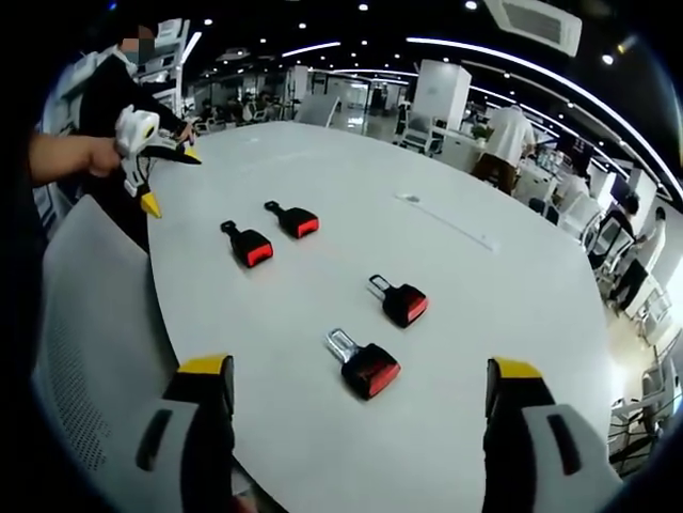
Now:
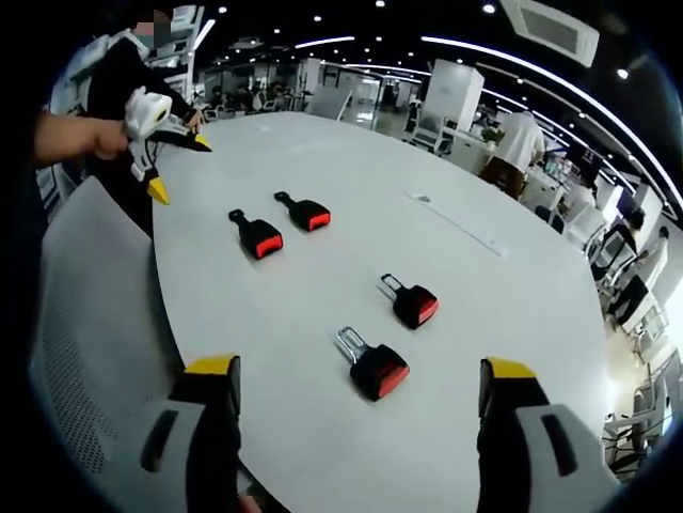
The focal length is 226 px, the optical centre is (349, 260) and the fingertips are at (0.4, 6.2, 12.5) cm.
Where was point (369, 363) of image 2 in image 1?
[359, 363]
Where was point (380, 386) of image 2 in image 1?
[370, 384]
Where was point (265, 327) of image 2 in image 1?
[258, 332]
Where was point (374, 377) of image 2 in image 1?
[364, 376]
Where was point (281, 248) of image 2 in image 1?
[271, 256]
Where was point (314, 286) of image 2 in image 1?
[304, 291]
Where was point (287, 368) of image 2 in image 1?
[280, 370]
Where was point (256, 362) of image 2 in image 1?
[251, 366]
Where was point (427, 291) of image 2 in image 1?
[415, 289]
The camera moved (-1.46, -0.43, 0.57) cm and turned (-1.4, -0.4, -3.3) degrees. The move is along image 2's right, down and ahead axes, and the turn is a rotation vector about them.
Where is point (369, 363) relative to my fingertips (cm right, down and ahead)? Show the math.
Same point in image 1: (359, 363)
Lens distortion: too large to triangulate
Depth by eye ≈ 20.8 cm
Right of the camera ≈ 2.0 cm
Down from the camera ≈ 10.3 cm
From the fingertips = (right, down, depth) - fingertips = (2.0, 10.3, 20.8) - (0.4, 6.2, 12.5) = (1.6, 4.1, 8.3) cm
Would the fingertips close on that exact spot? no
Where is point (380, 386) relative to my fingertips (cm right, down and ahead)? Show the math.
Same point in image 1: (370, 384)
Lens distortion: too large to triangulate
Depth by eye ≈ 19.0 cm
Right of the camera ≈ 2.9 cm
Down from the camera ≈ 11.9 cm
From the fingertips = (right, down, depth) - fingertips = (2.9, 11.9, 19.0) - (0.4, 6.2, 12.5) = (2.5, 5.7, 6.5) cm
Would the fingertips close on that exact spot? no
